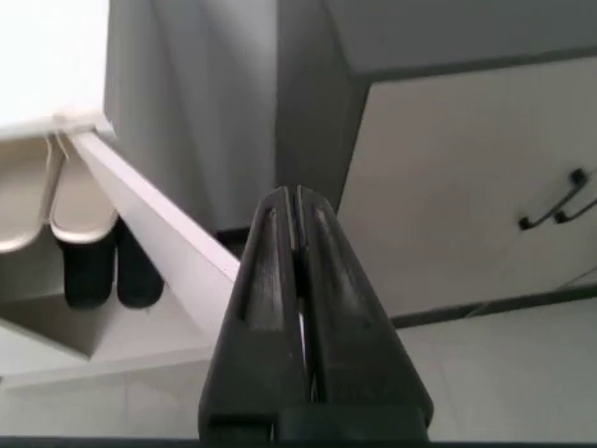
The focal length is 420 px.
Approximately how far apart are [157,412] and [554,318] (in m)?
1.060

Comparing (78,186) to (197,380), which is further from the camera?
(197,380)

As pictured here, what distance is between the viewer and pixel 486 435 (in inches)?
39.59

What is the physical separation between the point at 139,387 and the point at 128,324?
224 mm

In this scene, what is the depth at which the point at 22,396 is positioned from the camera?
38.82 inches

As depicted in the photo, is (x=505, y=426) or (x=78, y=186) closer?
(x=78, y=186)

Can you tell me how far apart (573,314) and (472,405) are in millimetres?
376

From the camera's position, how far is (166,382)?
1031 mm

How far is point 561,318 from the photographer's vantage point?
3.776 feet

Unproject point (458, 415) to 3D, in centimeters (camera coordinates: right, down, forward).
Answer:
(38.8, 46.9, 104.6)

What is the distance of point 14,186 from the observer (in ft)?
1.537

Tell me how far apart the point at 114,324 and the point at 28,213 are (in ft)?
1.704

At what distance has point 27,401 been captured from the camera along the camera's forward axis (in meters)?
0.982

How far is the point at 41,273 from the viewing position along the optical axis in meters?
0.683

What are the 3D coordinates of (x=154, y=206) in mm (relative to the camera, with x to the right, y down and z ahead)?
(-85, -10, 239)

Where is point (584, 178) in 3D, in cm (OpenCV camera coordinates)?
(31.2, -5.0, 47.9)

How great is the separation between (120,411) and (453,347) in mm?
860

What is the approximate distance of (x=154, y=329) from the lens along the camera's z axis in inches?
35.73

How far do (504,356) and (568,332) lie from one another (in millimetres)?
191

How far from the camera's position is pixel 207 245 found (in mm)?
237
